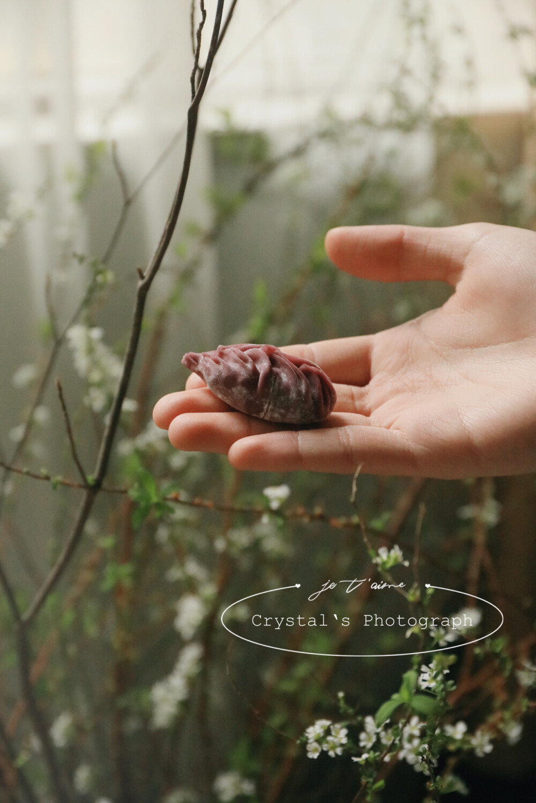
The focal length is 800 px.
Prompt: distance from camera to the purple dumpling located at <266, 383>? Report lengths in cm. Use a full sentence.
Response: The camera sees the purple dumpling located at <266, 383> at a depth of 33.5 cm.

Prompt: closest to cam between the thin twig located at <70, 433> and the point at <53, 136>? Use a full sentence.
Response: In the comparison between the thin twig located at <70, 433> and the point at <53, 136>, the closer to the camera is the thin twig located at <70, 433>.

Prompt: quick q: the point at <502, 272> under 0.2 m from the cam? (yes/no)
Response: No

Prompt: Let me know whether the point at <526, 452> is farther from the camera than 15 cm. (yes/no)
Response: Yes

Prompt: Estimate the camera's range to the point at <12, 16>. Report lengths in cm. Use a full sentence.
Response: From where the picture was taken, the point at <12, 16> is about 45.3 cm away.

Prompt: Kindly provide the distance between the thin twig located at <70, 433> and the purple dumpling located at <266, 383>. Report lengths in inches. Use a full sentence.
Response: The distance of the thin twig located at <70, 433> from the purple dumpling located at <266, 383> is about 3.2 in.

